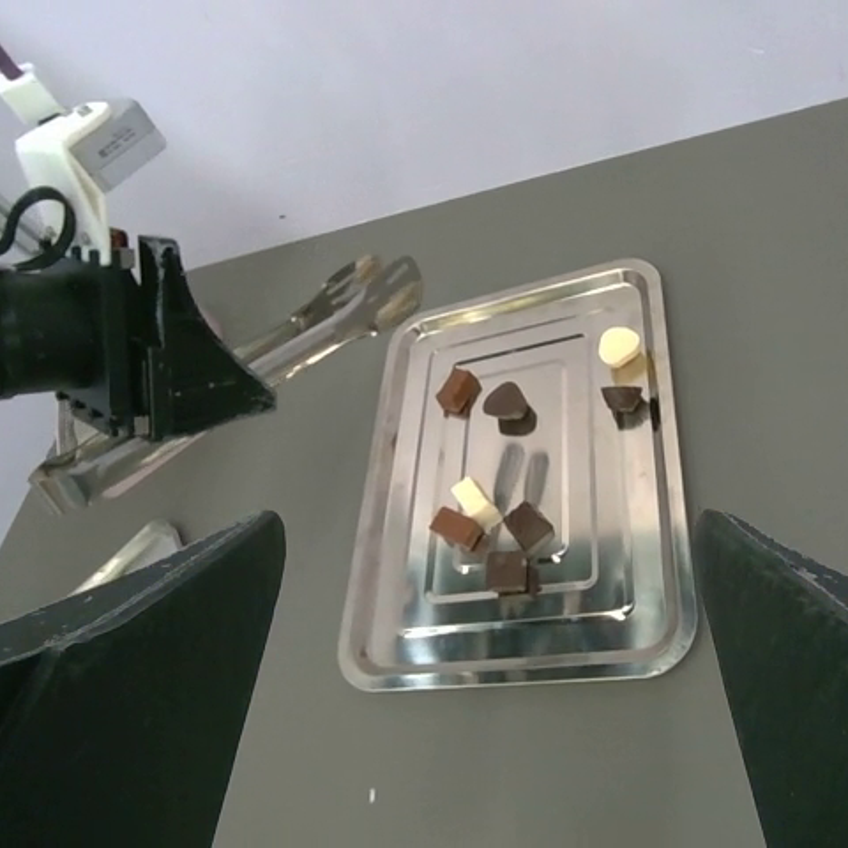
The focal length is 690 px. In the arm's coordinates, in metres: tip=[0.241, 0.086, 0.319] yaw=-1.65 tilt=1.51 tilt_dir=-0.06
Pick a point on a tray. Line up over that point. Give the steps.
Tray: pixel (613, 613)
Going straight down, the gripper lands at: (711, 770)
Error right in the picture ≈ -0.046 m
Error up in the picture ≈ 0.096 m
Picture right, in the arm's axes = (cos(yaw), sin(yaw)) = (cos(-1.65), sin(-1.65)) = (-0.079, -0.997)
Picture up, in the arm's axes = (-sin(yaw), cos(yaw)) = (0.997, -0.079)
Move = error right * picture right + error up * picture up = -0.046 * (-0.079, -0.997) + 0.096 * (0.997, -0.079) = (0.099, 0.038) m
Target = tip + move = (0.241, 0.086) + (0.099, 0.038) = (0.340, 0.124) m
Distance to move = sqrt(0.099^2 + 0.038^2) = 0.106 m
Lined up before moving (within 0.02 m)? 0.106 >= 0.02, so no
